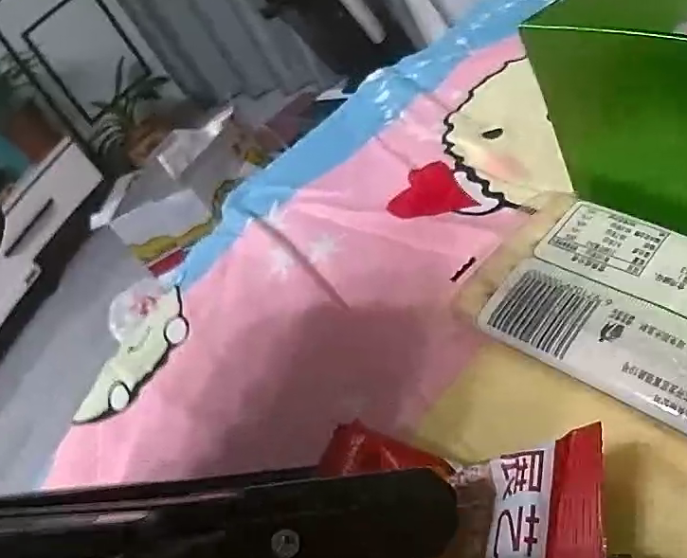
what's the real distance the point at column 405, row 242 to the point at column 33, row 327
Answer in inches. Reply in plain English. My estimate is 75.1 in.
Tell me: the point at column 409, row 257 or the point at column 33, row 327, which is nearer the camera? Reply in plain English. The point at column 409, row 257 is the nearer one.
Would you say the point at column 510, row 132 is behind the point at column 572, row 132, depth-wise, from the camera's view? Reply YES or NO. YES
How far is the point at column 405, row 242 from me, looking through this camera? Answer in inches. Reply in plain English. Around 8.1 in.
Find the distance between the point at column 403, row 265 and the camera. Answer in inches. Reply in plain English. It's roughly 7.9 in from the lens.
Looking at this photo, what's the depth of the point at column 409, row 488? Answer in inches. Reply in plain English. 4.1 in from the camera.
